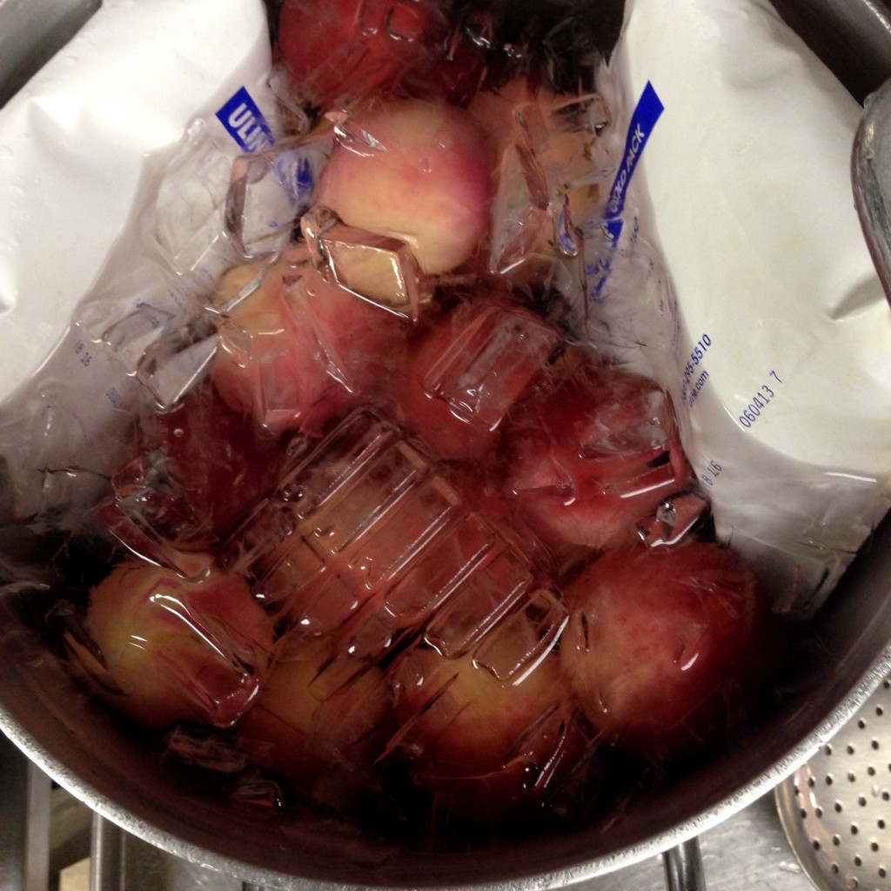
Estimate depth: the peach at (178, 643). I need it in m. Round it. I'd estimate 0.44 meters.
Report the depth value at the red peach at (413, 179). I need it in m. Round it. Somewhere near 0.46 meters.
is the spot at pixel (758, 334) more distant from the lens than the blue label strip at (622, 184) no
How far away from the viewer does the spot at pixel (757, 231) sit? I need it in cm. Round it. Its depth is about 39 centimeters.
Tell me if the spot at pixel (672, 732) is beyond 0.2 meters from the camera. yes
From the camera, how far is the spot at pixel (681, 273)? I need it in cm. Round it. Estimated at 42 centimeters.
